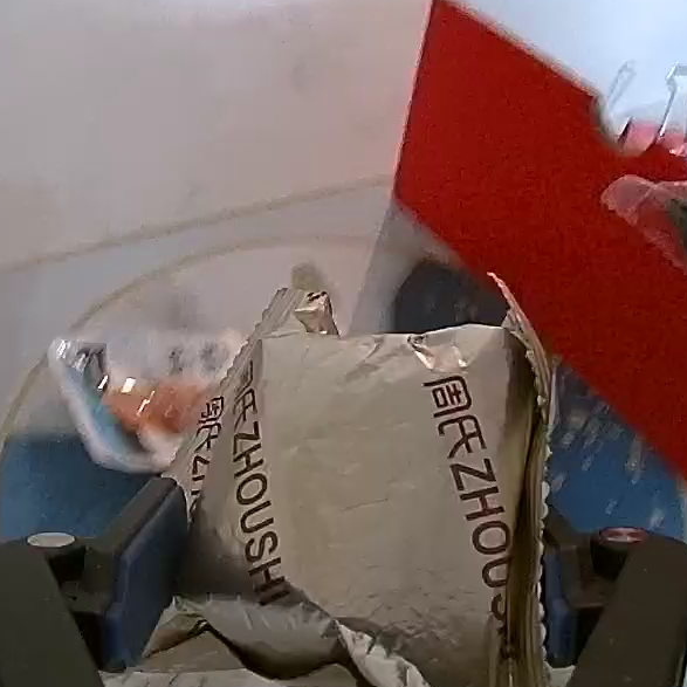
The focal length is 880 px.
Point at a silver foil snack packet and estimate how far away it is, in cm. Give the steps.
Position in the image: (362, 480)
Endpoints: (192, 514), (543, 514)
Size in the image = 543 - 192 = 351 px
True size: about 5.3 cm
Distance = focal length * true size / size in the image = 880 * 5.3 / 351 = 13.3 cm
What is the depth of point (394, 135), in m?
0.455
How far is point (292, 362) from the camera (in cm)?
13.6
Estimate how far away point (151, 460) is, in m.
0.268
